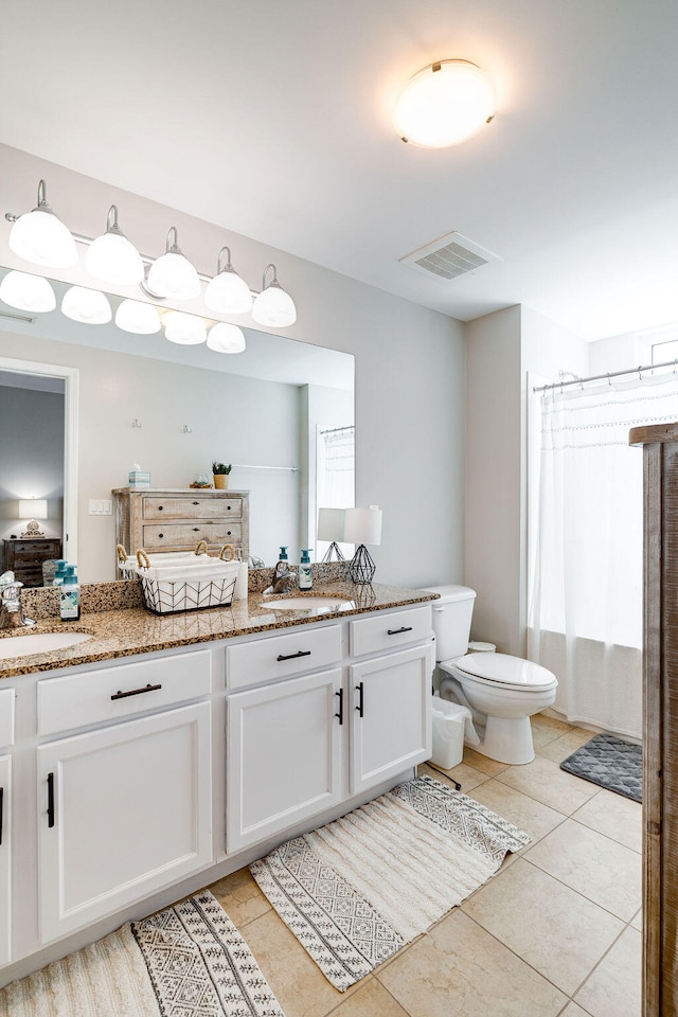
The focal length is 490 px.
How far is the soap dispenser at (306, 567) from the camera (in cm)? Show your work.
Endpoints: (305, 548), (305, 591)
Physical size ≈ 20.0 cm
Apparent size = 591 − 548 = 43 px
Depth = focal length × physical size / apparent size = 490 × 20.0 / 43 = 227.9 cm
